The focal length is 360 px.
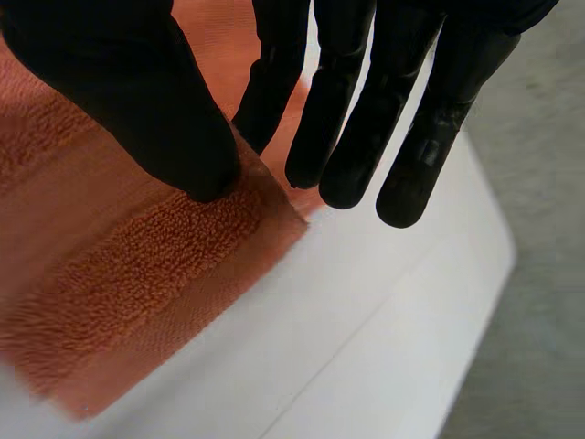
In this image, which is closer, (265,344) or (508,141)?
(265,344)

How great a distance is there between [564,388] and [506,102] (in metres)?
0.506

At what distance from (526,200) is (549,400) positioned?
384 mm

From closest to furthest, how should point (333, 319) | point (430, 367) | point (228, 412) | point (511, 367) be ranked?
point (228, 412)
point (333, 319)
point (430, 367)
point (511, 367)

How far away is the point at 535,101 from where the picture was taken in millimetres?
511

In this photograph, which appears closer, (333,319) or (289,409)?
(289,409)

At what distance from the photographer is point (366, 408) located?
26.6cm

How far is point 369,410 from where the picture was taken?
0.268 m

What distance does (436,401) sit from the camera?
12.74 inches

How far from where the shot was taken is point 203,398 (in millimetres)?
192

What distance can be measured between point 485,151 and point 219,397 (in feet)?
1.828

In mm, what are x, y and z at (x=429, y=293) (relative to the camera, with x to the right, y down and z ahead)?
(141, 77, 362)

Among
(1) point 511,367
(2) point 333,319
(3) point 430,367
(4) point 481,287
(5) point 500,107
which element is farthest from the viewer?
(1) point 511,367

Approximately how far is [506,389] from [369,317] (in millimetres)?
600

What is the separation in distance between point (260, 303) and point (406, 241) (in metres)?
0.189

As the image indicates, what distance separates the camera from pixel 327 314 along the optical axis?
0.872 feet

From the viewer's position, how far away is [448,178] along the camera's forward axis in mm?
476

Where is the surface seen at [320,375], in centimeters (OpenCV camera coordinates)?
(2.1, 10.9, 24.7)

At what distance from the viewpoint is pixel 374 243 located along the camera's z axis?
0.324m

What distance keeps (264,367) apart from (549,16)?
0.563 m

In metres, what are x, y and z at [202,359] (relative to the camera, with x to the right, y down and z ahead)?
(-0.048, 0.079, 0.198)

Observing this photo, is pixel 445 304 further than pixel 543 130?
No

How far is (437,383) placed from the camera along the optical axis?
332mm
